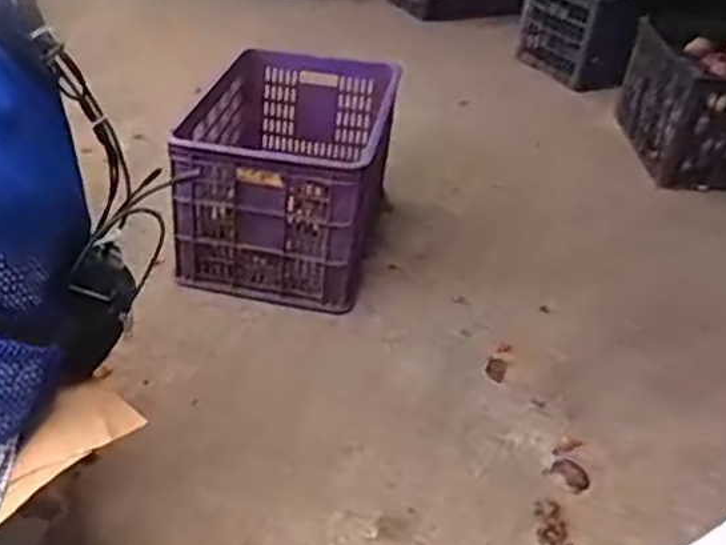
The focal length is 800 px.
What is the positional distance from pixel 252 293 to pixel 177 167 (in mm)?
292

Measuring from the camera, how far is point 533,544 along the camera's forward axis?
1.12 meters

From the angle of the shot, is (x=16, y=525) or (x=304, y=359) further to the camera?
(x=304, y=359)

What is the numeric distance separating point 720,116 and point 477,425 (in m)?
1.29

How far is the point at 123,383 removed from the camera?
4.226ft

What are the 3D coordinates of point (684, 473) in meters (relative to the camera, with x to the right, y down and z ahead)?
(0.469, 0.299, 1.301)

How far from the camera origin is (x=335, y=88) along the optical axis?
1858 millimetres

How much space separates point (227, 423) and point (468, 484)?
0.37 meters

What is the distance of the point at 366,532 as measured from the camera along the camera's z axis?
3.598 feet

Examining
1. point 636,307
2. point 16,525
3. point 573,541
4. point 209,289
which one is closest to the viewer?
point 16,525

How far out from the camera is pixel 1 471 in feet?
2.56

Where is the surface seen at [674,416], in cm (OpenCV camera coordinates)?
(48.2, 22.6, 136.9)

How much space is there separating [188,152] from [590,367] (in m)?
0.78

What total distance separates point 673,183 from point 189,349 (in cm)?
147.1

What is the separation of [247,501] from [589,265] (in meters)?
1.09

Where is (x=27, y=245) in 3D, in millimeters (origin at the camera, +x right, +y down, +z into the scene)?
(-338, -26, 762)

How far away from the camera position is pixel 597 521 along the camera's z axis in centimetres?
117.2

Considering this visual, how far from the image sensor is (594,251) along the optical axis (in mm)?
1937

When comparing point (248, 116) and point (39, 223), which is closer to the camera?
point (39, 223)

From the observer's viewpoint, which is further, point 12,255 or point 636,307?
point 636,307

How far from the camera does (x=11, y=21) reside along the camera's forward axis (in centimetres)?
76.2

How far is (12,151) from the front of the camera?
71.1 centimetres

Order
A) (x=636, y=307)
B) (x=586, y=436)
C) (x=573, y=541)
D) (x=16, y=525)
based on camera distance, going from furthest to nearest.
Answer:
(x=636, y=307)
(x=586, y=436)
(x=573, y=541)
(x=16, y=525)
